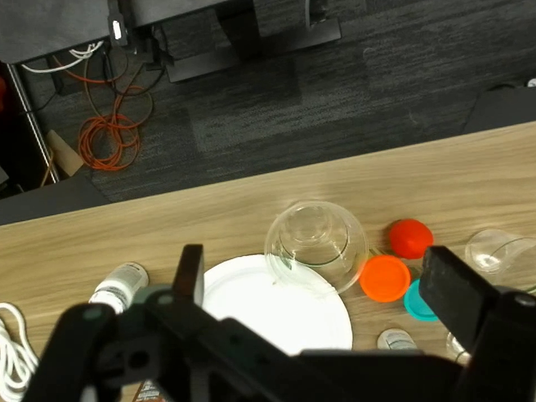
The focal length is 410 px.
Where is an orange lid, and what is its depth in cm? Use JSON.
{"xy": [384, 280], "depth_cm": 44.0}
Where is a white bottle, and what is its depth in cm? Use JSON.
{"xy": [395, 339], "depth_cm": 47.9}
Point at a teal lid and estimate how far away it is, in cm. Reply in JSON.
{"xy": [422, 316], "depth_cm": 44.3}
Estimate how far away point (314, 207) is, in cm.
48.5
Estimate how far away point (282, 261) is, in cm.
48.2
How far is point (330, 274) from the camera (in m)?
0.499
